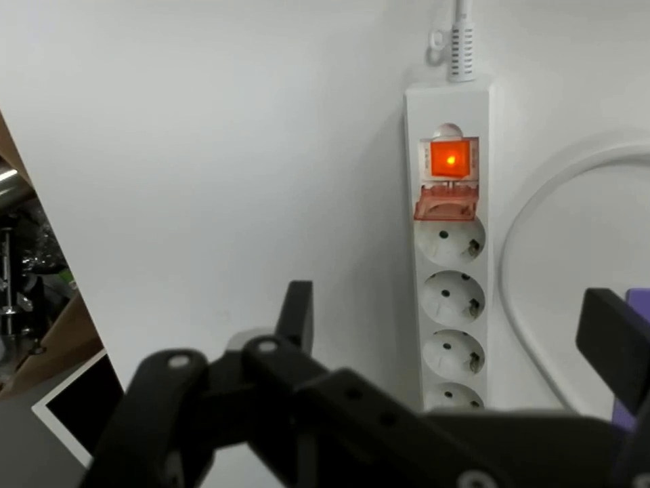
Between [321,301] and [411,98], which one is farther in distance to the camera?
[321,301]

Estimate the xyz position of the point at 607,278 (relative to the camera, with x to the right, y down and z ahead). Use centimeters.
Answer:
(18.8, 2.3, 31.9)

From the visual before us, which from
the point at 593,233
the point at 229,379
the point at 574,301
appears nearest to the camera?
the point at 229,379

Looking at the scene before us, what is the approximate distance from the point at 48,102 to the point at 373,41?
0.269m

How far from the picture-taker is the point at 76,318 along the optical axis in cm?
101.3

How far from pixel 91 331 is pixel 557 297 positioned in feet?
3.264

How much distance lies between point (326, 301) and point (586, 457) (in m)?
0.324

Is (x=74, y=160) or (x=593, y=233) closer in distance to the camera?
(x=593, y=233)

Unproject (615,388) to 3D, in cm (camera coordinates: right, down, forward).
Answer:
(8.1, 4.1, 13.5)

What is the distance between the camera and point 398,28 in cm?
30.1

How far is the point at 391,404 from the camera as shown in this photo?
88mm

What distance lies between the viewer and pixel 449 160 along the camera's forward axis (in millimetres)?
290

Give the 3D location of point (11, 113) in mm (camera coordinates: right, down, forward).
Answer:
(-257, -107, 425)

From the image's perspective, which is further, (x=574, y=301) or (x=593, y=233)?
(x=574, y=301)

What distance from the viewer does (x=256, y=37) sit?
0.334m

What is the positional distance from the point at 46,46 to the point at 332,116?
23.0 centimetres

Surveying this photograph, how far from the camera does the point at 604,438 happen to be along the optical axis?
3.45 inches

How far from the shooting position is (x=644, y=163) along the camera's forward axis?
28.4 cm

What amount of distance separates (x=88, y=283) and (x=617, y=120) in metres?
0.453

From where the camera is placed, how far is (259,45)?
33.4 centimetres

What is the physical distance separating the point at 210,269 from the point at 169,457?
0.352m

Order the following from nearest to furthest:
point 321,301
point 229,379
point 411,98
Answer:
point 229,379 → point 411,98 → point 321,301

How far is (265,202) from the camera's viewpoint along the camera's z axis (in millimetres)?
384
